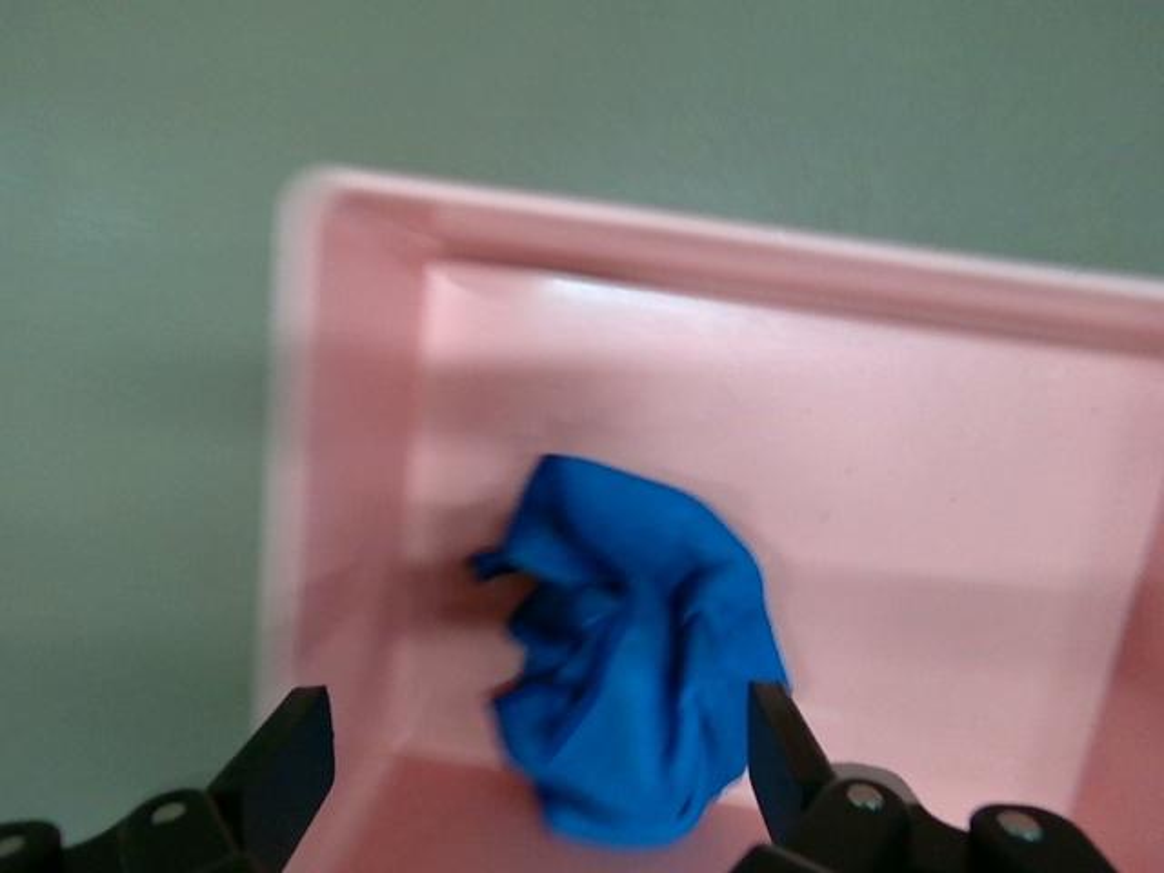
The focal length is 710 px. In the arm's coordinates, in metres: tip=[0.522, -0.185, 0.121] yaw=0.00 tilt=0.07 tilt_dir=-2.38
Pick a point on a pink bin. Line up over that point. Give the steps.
Pink bin: at (923, 431)
Where the gripper would land: (569, 550)
Gap right in the image ≈ 0.139 m
Gap up in the image ≈ 0.040 m
Image right, in the arm's axes = (cos(yaw), sin(yaw)) = (cos(0.00), sin(0.00)) = (1.000, 0.000)
Image up, in the arm's axes = (-sin(yaw), cos(yaw)) = (0.000, 1.000)
Move = gap right * image right + gap up * image up = 0.139 * (1.000, 0.000) + 0.040 * (0.000, 1.000) = (0.139, 0.040) m
Goal = tip + move = (0.522, -0.185) + (0.139, 0.040) = (0.661, -0.145) m
Length of the move = sqrt(0.139^2 + 0.040^2) = 0.145 m
Lined up before the move (within 0.02 m)? 0.145 >= 0.02, so no
